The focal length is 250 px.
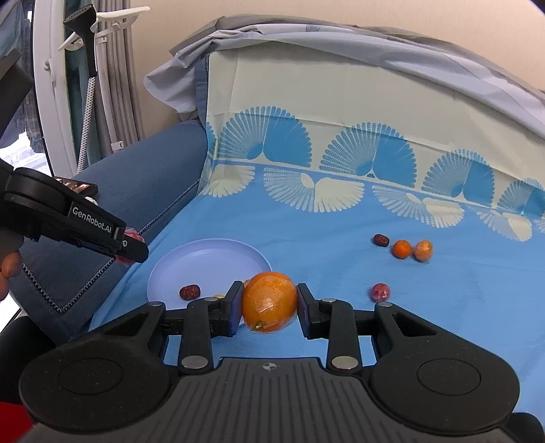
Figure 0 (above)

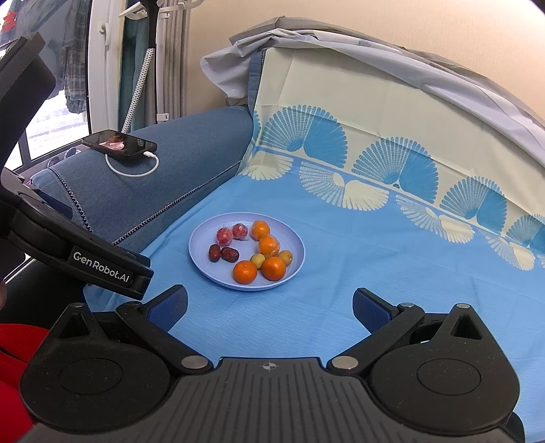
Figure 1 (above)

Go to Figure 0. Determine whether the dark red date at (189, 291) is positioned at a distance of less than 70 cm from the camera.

Yes.

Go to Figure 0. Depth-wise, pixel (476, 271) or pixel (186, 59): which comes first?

pixel (476, 271)

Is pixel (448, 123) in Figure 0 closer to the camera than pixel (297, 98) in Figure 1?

Yes.

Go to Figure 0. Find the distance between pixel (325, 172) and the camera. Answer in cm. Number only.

67.9

